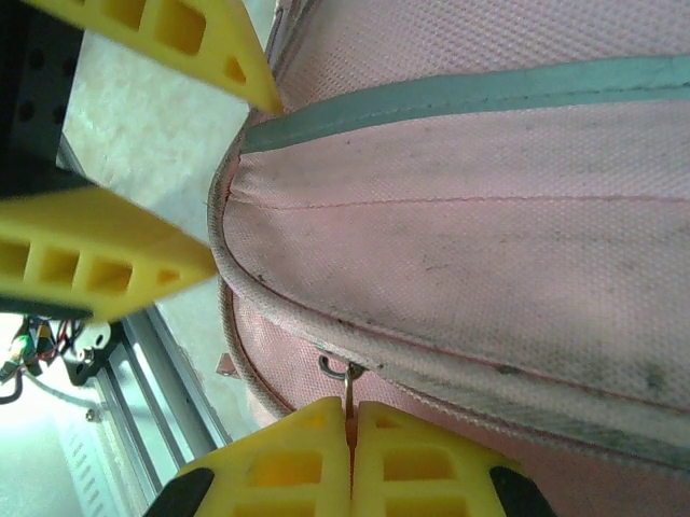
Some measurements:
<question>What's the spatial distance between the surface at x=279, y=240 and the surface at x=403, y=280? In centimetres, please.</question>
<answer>3.6 centimetres</answer>
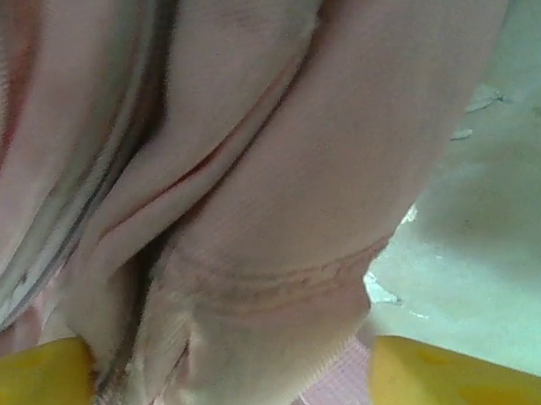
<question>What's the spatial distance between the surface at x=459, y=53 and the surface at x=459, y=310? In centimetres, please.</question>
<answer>7.0 centimetres</answer>
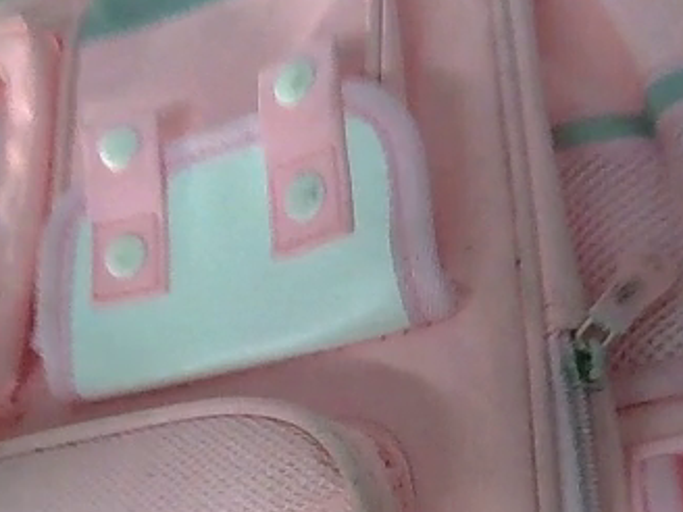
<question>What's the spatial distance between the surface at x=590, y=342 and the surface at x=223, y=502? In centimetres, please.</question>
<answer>9.0 centimetres</answer>
